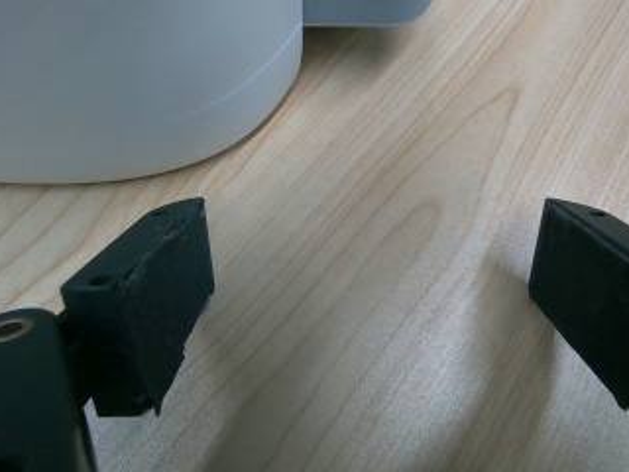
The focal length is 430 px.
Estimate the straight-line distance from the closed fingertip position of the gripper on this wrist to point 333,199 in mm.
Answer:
21

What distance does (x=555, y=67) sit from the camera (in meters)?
0.129

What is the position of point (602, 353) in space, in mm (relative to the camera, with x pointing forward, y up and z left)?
(70, -20, -50)

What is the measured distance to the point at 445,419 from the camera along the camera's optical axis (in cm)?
8.8

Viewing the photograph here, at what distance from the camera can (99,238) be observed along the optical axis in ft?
0.363

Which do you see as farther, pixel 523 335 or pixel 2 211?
pixel 2 211

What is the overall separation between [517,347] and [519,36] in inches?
4.04

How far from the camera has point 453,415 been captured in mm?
89

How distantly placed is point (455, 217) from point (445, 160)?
18mm

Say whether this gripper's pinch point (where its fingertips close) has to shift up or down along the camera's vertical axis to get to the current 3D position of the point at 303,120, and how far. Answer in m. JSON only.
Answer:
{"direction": "up", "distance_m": 0.040}

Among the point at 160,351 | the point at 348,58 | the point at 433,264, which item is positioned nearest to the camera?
the point at 160,351

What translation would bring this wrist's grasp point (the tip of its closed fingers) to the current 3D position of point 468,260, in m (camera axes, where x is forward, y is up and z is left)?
(-0.008, 0.000, -0.020)

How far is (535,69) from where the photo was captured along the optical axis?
129 millimetres

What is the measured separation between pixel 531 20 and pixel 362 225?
9.7 centimetres

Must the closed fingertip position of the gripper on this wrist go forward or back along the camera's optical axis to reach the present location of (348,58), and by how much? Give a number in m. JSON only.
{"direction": "forward", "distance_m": 0.022}

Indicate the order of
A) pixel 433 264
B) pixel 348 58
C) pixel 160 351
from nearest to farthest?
pixel 160 351, pixel 433 264, pixel 348 58

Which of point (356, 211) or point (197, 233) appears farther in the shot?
point (356, 211)

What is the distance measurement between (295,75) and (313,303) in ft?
0.216

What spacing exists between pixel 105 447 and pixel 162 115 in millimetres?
72

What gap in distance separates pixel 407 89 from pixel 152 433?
0.112m

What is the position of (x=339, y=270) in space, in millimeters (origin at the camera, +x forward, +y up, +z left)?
(104, -8, -6)

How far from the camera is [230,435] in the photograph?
89mm

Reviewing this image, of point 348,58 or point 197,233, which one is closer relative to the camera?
point 197,233

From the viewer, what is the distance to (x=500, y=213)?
0.108 m

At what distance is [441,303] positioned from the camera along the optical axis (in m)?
0.099

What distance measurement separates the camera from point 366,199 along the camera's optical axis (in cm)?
11.2

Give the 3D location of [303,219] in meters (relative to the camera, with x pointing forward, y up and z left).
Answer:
(0.110, 0.004, 0.003)
